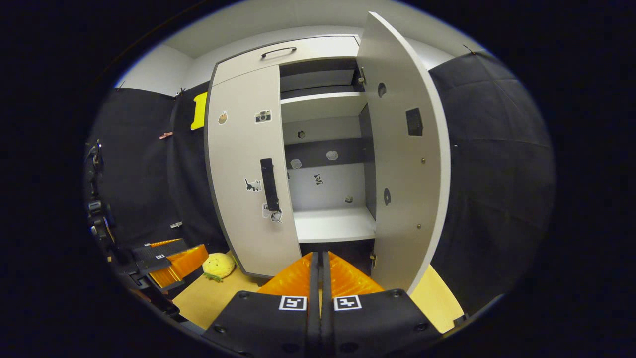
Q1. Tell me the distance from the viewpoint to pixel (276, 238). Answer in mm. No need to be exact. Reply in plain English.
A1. Around 415 millimetres.

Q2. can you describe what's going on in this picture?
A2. a gripper is facing a tall pale cabinet with its right-hand door swung open, showing shelves inside with little on them. a soft-looking yellow round thing sits on the floor to the left, near another orange and black gripper. there are small stickers scattered over the doors and the inside.

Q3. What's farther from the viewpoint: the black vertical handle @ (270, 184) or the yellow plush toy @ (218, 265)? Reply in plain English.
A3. The farther one is the yellow plush toy.

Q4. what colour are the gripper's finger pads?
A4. orange

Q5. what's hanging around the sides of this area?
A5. black fabric curtains

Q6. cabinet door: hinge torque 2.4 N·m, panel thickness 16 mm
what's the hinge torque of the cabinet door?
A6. 2.4 N·m

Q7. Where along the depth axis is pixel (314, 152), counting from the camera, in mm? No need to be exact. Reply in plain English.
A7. Roughly 635 millimetres.

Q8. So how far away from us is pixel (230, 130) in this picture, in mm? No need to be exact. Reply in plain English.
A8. Roughly 336 millimetres from the viewpoint.

